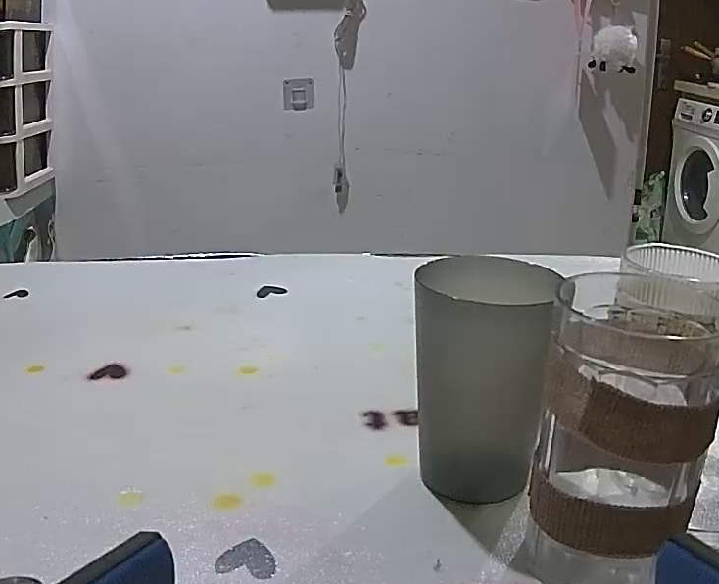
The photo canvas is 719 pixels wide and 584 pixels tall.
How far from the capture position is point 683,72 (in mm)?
3183

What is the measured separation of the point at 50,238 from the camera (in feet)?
4.176

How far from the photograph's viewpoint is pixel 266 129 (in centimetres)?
128.4

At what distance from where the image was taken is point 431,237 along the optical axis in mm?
1361

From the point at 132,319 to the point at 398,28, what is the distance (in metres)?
0.849

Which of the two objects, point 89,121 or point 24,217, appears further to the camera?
point 89,121

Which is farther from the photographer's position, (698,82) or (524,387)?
(698,82)

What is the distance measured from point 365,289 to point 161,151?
76.6cm

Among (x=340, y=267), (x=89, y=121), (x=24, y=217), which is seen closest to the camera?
(x=340, y=267)

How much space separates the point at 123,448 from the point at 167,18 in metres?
1.007

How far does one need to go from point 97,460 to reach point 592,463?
269mm

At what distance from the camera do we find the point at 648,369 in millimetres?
246

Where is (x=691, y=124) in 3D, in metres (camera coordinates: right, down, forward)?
(1.436, -0.767, 2.955)

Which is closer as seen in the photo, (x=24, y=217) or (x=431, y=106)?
(x=24, y=217)

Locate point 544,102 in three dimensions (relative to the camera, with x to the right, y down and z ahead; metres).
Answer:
(0.331, -0.352, 1.291)

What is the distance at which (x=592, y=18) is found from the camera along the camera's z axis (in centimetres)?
122.9

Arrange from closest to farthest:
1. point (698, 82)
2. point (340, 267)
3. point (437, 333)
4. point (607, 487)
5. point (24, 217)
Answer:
1. point (607, 487)
2. point (437, 333)
3. point (340, 267)
4. point (24, 217)
5. point (698, 82)

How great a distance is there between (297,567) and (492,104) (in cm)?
111.4

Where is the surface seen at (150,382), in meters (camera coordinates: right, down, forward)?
(-0.141, 0.059, 0.479)

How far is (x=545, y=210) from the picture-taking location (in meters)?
1.357

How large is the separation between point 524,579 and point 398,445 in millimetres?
127

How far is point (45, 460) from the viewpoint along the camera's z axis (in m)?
0.386

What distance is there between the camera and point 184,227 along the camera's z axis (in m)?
1.324
